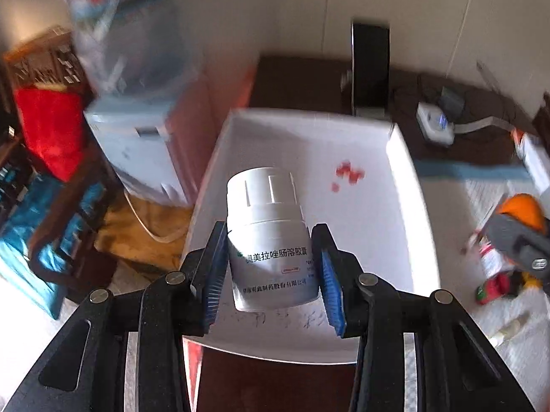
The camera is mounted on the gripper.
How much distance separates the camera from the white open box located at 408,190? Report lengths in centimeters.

Its depth is about 30.4 cm.

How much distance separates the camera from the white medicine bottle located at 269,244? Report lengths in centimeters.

Its depth is about 9.7 cm.

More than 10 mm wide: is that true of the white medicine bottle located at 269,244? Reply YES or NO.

YES

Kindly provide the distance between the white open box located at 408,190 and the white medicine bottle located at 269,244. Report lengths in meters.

approx 0.274 m

